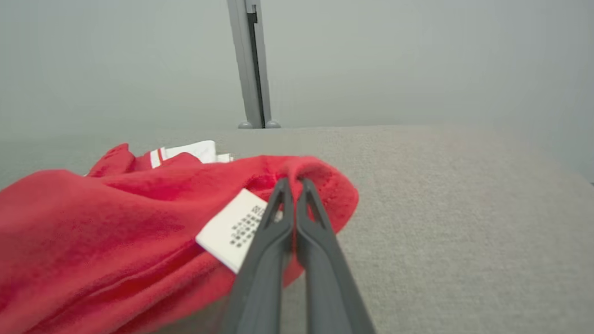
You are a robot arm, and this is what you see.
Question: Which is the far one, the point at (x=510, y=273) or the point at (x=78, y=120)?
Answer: The point at (x=78, y=120).

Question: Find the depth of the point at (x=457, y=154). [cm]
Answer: 31.5 centimetres.

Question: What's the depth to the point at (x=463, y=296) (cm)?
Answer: 17.2 centimetres.

